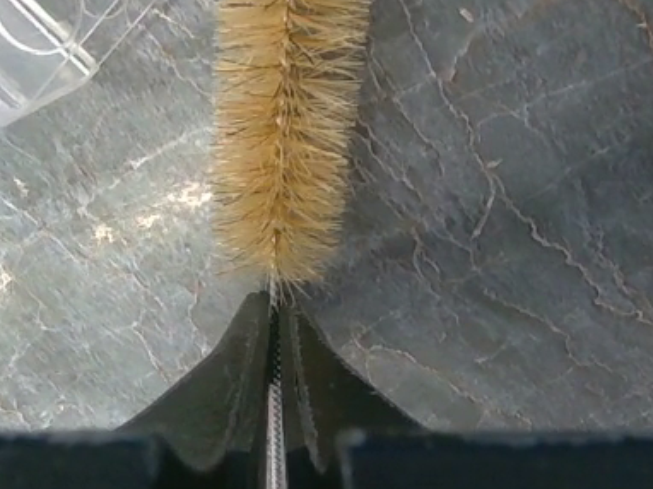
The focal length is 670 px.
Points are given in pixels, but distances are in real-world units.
Can you measure the spot at pixel [549, 324] to the spot at pixel [450, 229]?
1.2 in
Can you measure the spot at pixel [320, 164] to the spot at pixel [330, 171]?
0.1 in
Can you measure the spot at pixel [147, 58] to the spot at pixel [122, 267]?
1.9 in
How far does the camera sit from the spot at pixel [320, 164]?
4.9 in
The spot at pixel [450, 229] — depth?
5.6 in
Work out how far the spot at pixel [122, 267] is from the camera's viewpoint.
6.0 in
